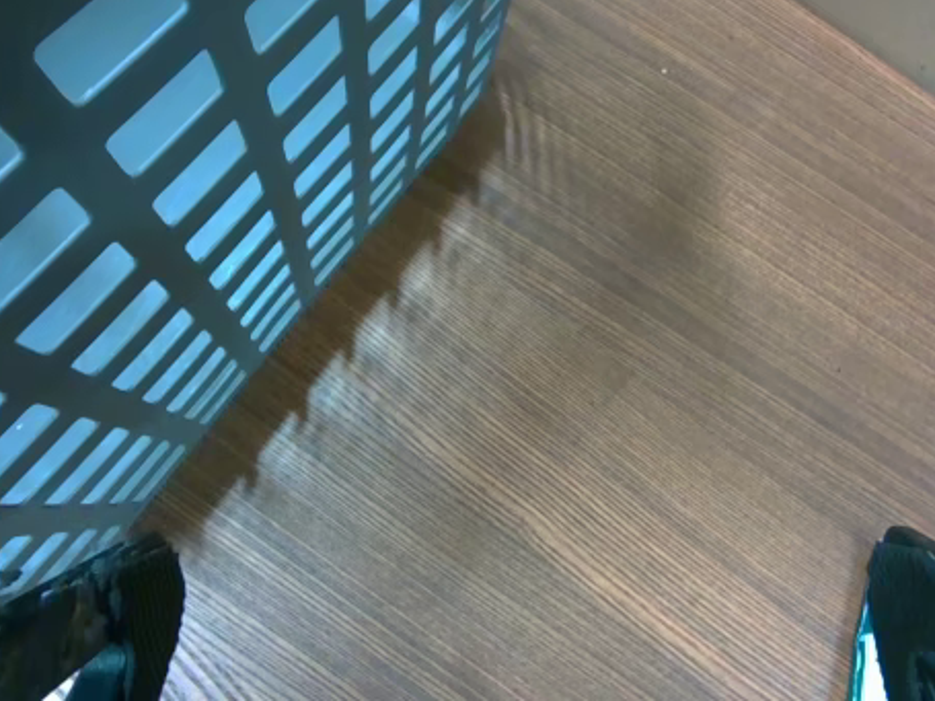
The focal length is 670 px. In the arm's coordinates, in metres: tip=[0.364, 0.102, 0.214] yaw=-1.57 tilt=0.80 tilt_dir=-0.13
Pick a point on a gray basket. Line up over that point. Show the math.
Gray basket: at (161, 124)
Going straight down, the gripper lands at: (464, 563)
Gap right in the picture ≈ -0.068 m
Gap up in the picture ≈ 0.079 m
Picture right, in the arm's axes = (cos(yaw), sin(yaw)) = (cos(-1.57), sin(-1.57)) = (0.001, -1.000)
Picture up, in the arm's axes = (-sin(yaw), cos(yaw)) = (1.000, 0.001)
Move = gap right × picture right + gap up × picture up = -0.068 × (0.001, -1.000) + 0.079 × (1.000, 0.001) = (0.079, 0.068) m
Goal = tip + move = (0.364, 0.102) + (0.079, 0.068) = (0.443, 0.170) m
Length of the move = √(0.079² + 0.068²) = 0.104 m
Lined up to begin with (within 0.02 m)? 0.104 ≥ 0.02, so no
